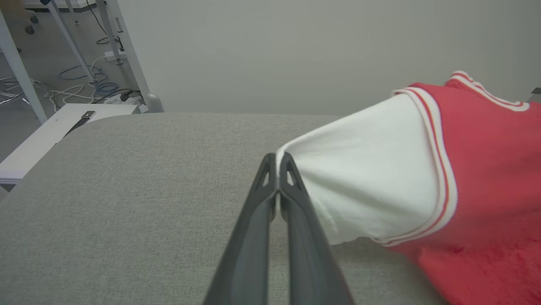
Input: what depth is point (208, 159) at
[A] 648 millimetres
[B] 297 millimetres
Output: B
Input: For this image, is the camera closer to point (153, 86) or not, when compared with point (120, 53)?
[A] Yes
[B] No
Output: A
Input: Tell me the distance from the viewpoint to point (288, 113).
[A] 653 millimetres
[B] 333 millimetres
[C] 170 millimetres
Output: A
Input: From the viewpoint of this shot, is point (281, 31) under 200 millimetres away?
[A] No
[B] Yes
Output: A
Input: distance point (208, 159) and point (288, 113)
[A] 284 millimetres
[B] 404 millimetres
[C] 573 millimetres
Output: B
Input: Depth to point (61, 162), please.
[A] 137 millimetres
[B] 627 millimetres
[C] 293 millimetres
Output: C
